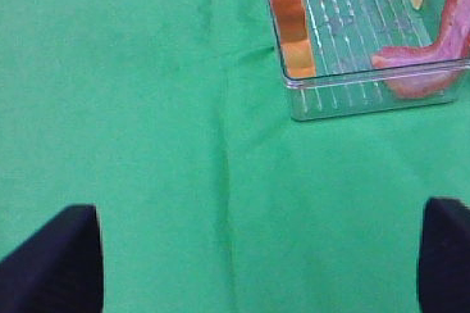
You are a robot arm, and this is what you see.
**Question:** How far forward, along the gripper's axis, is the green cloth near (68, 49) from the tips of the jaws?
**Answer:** 0.378 m.

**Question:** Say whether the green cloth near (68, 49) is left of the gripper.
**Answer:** Yes.

